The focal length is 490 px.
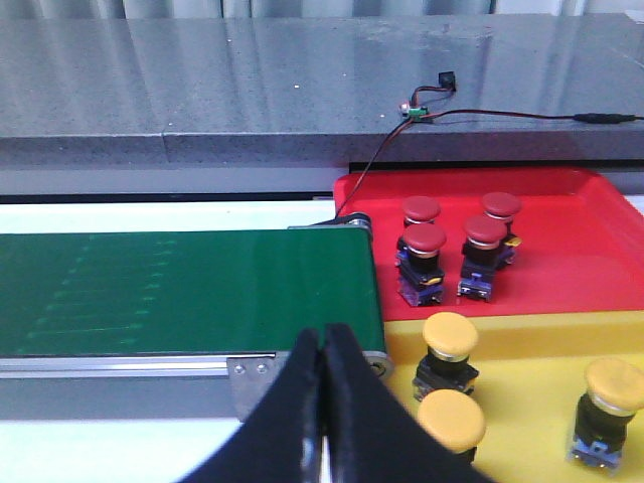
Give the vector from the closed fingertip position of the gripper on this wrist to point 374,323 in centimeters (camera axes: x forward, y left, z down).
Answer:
(24.4, -3.8, 3.6)

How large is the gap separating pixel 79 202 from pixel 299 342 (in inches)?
25.02

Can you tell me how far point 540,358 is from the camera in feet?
1.359

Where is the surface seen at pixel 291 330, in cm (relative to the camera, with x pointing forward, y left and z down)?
(35.6, 2.0, 7.2)

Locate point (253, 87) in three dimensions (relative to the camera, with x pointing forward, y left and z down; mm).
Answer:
(712, 94, -205)

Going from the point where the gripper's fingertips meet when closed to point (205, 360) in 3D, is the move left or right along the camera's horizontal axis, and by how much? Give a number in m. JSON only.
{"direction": "left", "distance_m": 0.081}

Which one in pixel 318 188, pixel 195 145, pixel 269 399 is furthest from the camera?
pixel 318 188

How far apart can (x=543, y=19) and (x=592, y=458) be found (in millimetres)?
969

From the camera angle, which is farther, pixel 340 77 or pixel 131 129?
pixel 340 77

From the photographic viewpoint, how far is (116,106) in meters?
0.653

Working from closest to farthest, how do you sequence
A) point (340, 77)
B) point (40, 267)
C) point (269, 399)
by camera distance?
point (269, 399) < point (40, 267) < point (340, 77)

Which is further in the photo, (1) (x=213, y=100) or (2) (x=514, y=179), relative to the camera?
(1) (x=213, y=100)

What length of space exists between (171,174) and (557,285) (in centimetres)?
46.4

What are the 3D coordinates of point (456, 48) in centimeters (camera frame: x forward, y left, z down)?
(86.5, -23.9, -31.4)

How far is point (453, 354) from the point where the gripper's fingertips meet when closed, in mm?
237

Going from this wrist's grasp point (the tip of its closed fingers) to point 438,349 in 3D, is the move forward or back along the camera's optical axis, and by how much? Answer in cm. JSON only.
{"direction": "forward", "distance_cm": 21.7}

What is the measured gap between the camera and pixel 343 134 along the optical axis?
1.898ft

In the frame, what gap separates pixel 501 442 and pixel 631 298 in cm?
22.2

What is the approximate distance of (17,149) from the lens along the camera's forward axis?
1.928 ft

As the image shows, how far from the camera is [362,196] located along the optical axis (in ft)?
2.058

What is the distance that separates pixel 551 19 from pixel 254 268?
3.116 ft

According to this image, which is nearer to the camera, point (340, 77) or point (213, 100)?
point (213, 100)

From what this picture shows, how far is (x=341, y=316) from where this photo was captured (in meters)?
0.367

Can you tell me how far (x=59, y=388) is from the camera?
405mm

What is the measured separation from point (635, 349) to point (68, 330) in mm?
448

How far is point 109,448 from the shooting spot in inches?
14.29

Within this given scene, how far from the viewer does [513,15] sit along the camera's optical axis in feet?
3.510
